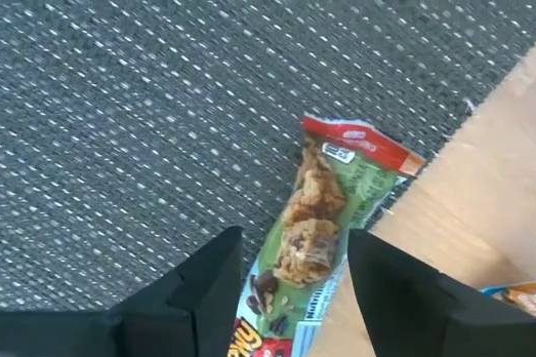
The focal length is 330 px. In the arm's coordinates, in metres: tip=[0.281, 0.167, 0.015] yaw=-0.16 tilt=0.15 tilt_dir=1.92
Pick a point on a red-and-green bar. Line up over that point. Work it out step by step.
Red-and-green bar: pixel (321, 222)
Going straight down, the gripper lands at: (298, 228)
Gap right in the image ~ 0.009 m
Gap up in the image ~ 0.002 m
Image right, in the arm's axes = (cos(yaw), sin(yaw)) = (cos(-0.16), sin(-0.16)) = (0.987, -0.159)
Image up, in the arm's axes = (-sin(yaw), cos(yaw)) = (0.159, 0.987)
Move = gap right * image right + gap up * image up = 0.009 * (0.987, -0.159) + 0.002 * (0.159, 0.987) = (0.009, 0.001) m
Target = tip + move = (0.281, 0.167) + (0.009, 0.001) = (0.290, 0.168) m
Distance to move = sqrt(0.009**2 + 0.001**2) = 0.009 m
Lined up to begin with (within 0.02 m)? 0.009 < 0.02, so yes
